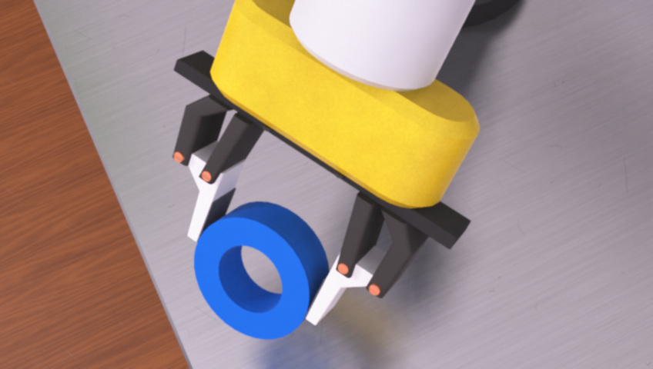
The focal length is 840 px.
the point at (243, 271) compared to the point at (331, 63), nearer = point at (331, 63)
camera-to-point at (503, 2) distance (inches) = 22.2
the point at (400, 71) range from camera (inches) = 11.3
